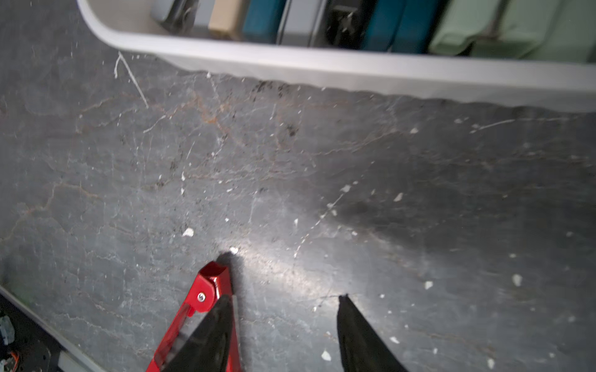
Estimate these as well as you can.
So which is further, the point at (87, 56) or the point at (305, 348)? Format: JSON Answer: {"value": "point at (87, 56)"}
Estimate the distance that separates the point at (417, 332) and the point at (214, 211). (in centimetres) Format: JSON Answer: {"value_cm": 18.6}
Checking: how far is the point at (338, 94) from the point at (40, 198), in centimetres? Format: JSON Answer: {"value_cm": 37.6}
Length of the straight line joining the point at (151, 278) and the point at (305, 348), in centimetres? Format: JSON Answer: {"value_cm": 16.8}
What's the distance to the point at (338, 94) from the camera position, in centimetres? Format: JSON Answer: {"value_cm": 16.1}
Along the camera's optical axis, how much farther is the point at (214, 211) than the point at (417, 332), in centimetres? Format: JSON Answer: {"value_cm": 4.3}
